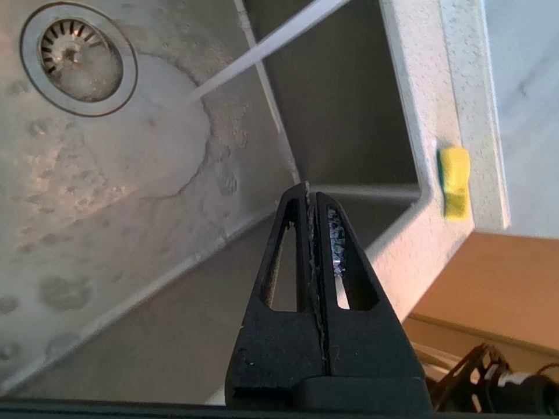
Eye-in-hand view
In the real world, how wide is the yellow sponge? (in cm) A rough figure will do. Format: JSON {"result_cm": 4}
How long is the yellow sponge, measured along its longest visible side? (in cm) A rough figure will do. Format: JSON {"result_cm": 10}
